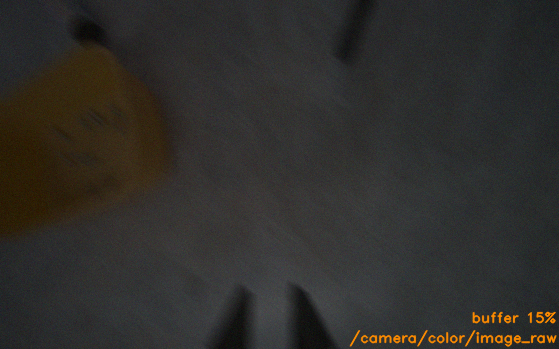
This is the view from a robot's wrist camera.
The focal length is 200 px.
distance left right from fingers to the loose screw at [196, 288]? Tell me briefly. That's 0.097 m to the left.
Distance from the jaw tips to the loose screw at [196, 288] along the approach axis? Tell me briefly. About 0.105 m.
